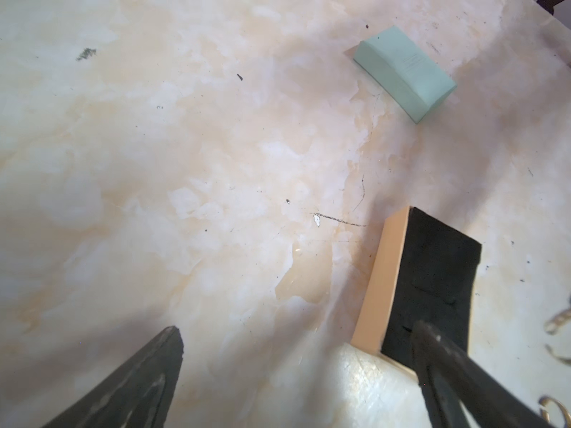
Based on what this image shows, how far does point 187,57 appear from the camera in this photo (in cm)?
17.3

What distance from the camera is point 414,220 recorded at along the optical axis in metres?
0.134

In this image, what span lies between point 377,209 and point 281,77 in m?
0.121

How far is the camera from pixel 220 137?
157 mm

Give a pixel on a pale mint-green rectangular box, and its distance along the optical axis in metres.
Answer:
(405, 71), 0.191 metres

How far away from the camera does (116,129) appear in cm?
14.4

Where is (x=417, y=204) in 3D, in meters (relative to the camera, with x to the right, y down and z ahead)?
(0.096, -0.007, 0.171)

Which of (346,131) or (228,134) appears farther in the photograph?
(346,131)

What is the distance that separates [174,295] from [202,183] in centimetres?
5.9

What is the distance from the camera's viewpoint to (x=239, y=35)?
192 mm

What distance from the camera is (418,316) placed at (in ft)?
0.383

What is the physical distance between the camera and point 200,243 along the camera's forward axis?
132mm

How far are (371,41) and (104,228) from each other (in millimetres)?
232

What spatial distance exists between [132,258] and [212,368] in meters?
0.064

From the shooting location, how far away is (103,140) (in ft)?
0.462

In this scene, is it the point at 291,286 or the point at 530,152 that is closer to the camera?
the point at 291,286

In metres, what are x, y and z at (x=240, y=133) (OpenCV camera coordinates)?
(-0.030, -0.051, 0.161)

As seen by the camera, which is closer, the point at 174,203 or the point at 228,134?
the point at 174,203
